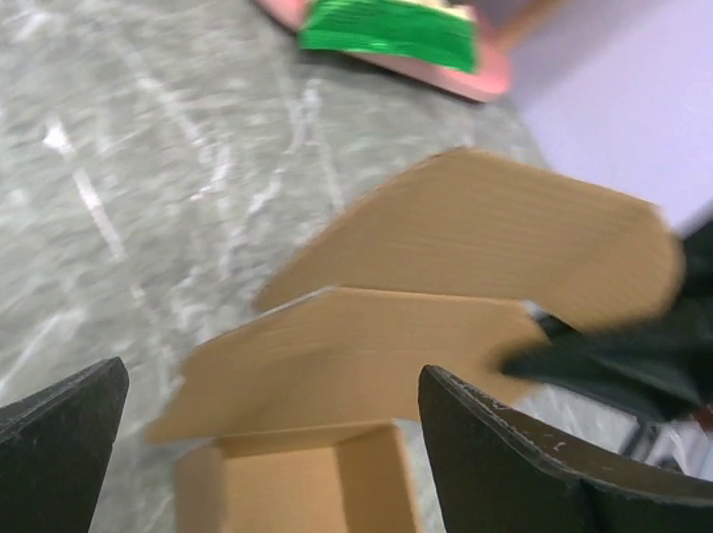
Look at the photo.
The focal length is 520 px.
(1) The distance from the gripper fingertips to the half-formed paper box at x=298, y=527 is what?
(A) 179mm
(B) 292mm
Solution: (A) 179mm
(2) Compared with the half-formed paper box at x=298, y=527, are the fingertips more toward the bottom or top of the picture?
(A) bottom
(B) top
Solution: (B) top
